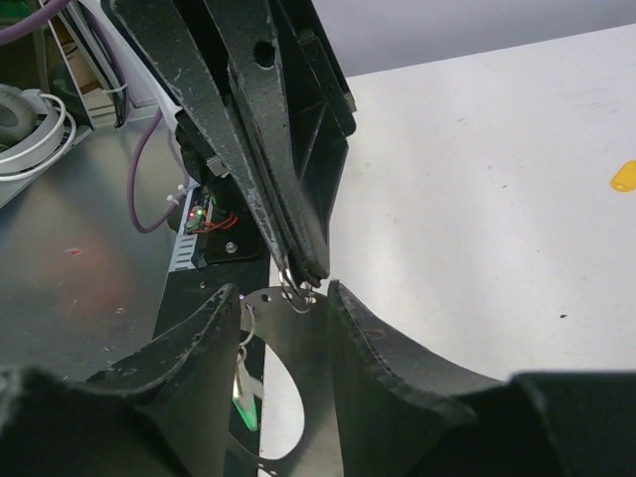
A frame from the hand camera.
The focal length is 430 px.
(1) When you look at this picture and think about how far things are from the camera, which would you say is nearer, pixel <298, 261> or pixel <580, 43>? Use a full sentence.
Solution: Of pixel <298, 261> and pixel <580, 43>, the lower depth value goes to pixel <298, 261>.
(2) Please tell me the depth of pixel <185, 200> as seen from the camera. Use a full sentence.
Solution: Pixel <185, 200> has a depth from the camera of 0.588 meters.
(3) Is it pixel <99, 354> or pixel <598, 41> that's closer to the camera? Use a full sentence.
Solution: Between pixel <99, 354> and pixel <598, 41>, the one closer to the camera is pixel <99, 354>.
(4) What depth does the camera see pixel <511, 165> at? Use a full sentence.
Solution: The distance from the camera to pixel <511, 165> is 0.530 meters.
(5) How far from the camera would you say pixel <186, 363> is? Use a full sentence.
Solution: In camera coordinates, pixel <186, 363> has a depth of 0.079 meters.
